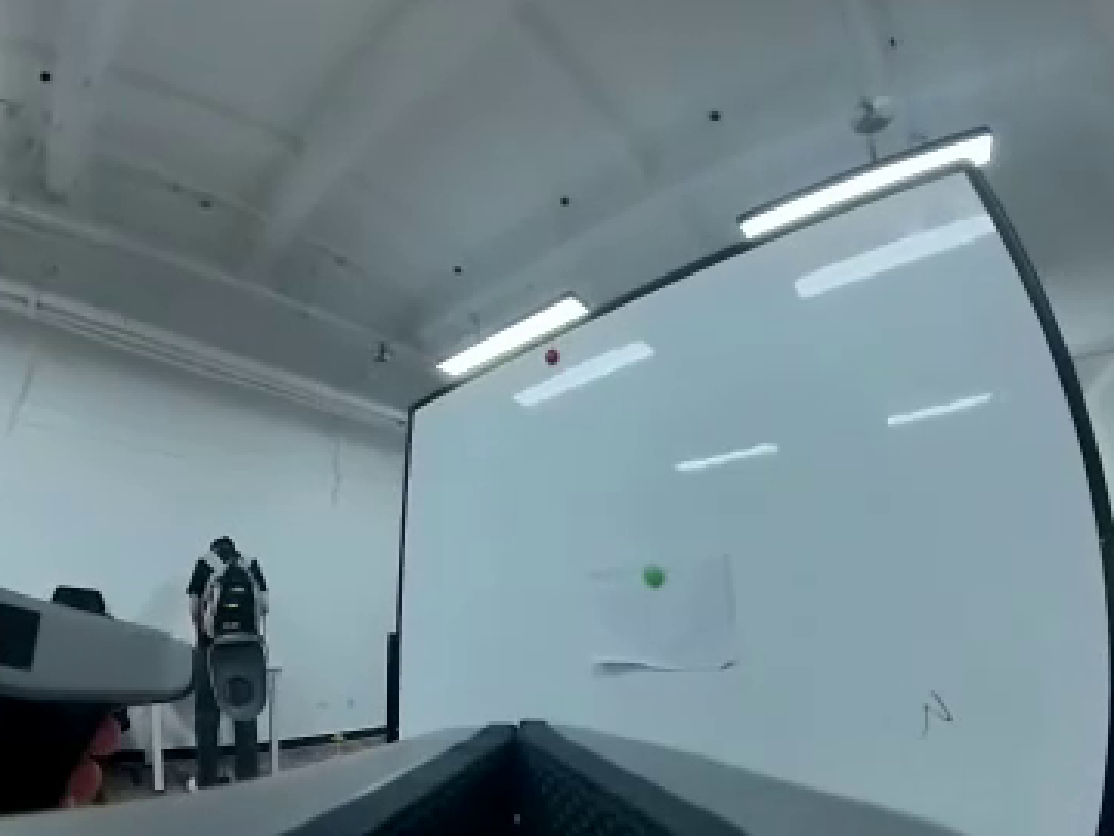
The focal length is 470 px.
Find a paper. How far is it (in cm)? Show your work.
Location: (657, 617)
Edges: (658, 563), (666, 671)
Apparent size = √((666 - 658)² + (671 - 563)²) = 108 px
True size ≈ 14.5 cm
Depth = focal length × true size / apparent size = 470 × 14.5 / 108 = 63.1 cm
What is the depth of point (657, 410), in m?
0.663
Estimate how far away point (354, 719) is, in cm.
329.8
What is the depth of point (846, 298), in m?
0.492
